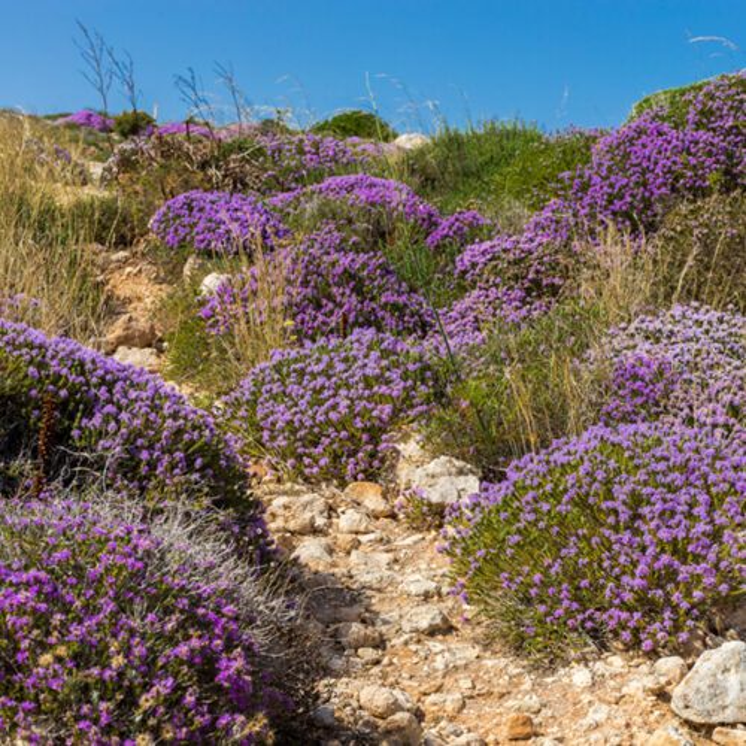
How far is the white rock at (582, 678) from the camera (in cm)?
341.2
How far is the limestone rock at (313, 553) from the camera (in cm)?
452.7
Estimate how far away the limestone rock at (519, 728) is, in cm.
310.4
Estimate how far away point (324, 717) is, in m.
3.00
